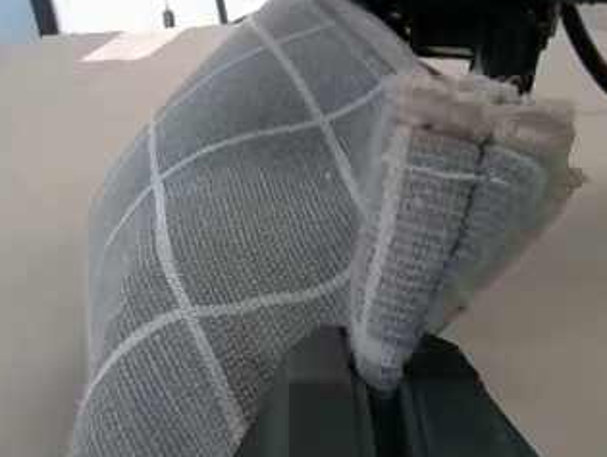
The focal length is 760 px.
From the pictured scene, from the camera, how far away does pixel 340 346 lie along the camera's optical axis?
0.084 m

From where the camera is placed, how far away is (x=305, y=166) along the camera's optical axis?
13.7 centimetres

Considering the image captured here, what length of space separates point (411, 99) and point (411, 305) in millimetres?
21

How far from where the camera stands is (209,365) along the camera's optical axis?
0.111m

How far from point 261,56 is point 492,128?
9.1 cm

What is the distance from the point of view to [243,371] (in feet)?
0.358

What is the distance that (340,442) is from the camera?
0.068m

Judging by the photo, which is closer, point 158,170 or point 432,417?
point 432,417

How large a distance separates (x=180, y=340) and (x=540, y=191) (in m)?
0.061

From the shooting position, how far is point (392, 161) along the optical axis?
0.077m

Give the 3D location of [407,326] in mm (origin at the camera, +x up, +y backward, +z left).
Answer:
(-10, -78, -11)

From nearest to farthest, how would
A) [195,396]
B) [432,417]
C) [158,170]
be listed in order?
[432,417]
[195,396]
[158,170]

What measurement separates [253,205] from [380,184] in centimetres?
5.7

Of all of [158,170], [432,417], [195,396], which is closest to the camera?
[432,417]

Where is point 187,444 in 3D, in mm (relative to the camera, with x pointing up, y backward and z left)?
(-30, -101, 16)

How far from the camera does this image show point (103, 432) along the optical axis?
107 millimetres

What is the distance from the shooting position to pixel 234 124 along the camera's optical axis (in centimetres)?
14.9

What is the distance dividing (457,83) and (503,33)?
129mm

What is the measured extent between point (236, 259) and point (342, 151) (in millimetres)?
28

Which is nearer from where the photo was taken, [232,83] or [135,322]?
[135,322]

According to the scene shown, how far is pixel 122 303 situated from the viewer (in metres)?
0.124

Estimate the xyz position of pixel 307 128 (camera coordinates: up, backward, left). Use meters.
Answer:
(0.018, -0.142, -0.001)

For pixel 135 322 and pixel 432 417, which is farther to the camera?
pixel 135 322
